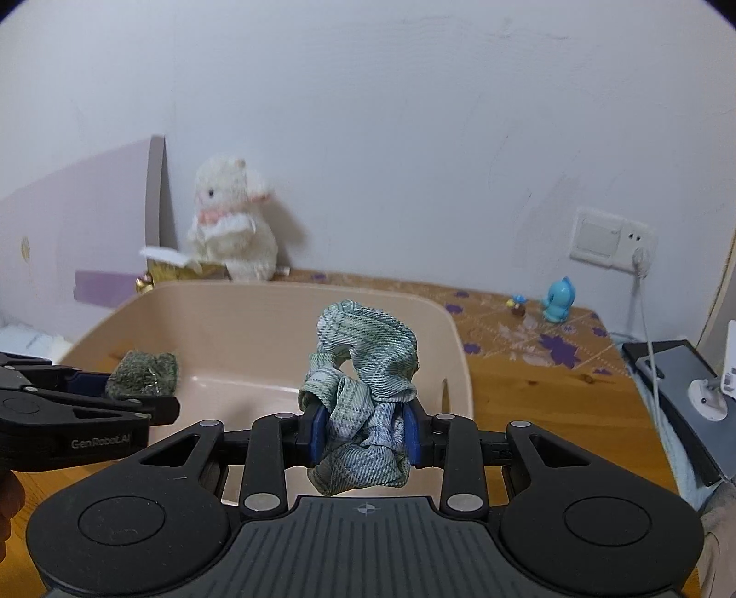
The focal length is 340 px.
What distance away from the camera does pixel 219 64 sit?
0.46 metres

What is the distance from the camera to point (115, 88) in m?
0.50

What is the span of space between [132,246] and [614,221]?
3.004ft

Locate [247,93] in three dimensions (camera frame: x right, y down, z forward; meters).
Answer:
(-0.208, -0.404, 0.482)

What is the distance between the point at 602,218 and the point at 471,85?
0.30 metres

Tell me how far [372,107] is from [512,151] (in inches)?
8.92

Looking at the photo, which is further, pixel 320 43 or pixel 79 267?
pixel 79 267

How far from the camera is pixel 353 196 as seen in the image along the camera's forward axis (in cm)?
54.4

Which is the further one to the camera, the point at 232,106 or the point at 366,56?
the point at 232,106

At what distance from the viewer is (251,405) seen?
329 mm

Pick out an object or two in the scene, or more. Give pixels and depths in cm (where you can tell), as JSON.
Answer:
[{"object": "herb bag", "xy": [143, 373], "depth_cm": 19.5}, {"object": "cable", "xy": [650, 345]}, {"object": "green plaid scrunchie", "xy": [368, 364], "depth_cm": 12.8}, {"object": "small blue figurine", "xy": [559, 301], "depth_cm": 46.6}]

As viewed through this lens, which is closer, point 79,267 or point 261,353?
point 261,353

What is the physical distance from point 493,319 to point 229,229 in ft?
1.38

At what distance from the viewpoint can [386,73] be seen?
0.43 m

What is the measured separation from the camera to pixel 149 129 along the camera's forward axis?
544 mm

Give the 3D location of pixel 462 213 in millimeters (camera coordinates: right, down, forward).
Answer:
(155, -175, 515)

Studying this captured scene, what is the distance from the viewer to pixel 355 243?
58.5 cm

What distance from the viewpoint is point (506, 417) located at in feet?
1.05
